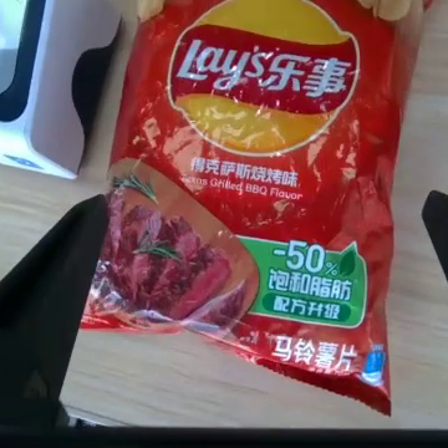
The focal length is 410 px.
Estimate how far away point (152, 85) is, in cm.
19.6
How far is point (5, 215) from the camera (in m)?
0.264
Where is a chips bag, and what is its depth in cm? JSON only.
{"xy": [254, 187], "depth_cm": 18.6}
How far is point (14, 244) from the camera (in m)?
0.260
